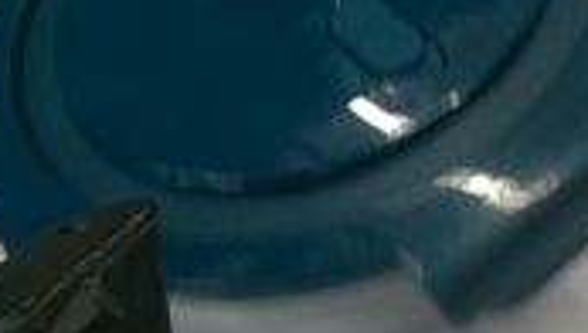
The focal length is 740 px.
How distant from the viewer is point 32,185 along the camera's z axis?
0.488ft

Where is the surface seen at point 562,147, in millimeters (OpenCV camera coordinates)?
(44, -3, 115)

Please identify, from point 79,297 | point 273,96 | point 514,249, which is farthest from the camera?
point 273,96

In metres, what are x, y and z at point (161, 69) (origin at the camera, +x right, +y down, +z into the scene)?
(-0.025, -0.019, 0.156)

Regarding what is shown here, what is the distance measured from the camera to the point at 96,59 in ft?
0.54

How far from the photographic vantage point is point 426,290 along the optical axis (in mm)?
112

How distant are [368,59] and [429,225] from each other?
0.119 feet

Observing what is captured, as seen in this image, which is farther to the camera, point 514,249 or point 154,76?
point 154,76

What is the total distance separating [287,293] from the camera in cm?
12.2

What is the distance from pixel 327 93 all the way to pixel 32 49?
0.235 ft

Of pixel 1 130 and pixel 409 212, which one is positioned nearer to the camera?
pixel 409 212

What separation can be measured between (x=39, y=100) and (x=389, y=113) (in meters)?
0.08

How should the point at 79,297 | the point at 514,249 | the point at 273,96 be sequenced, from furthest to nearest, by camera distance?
the point at 273,96 > the point at 514,249 > the point at 79,297

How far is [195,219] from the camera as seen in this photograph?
0.13 meters

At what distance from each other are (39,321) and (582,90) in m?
0.09

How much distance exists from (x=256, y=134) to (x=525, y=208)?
0.05m

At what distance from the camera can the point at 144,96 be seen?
6.05 inches

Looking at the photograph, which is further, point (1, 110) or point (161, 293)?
point (1, 110)

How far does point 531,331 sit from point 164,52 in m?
0.10

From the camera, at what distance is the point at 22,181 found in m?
0.15

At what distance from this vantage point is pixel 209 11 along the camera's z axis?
6.28 inches

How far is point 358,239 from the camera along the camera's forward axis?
120 mm

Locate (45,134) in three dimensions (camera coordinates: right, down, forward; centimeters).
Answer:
(-4.7, -0.6, 15.9)
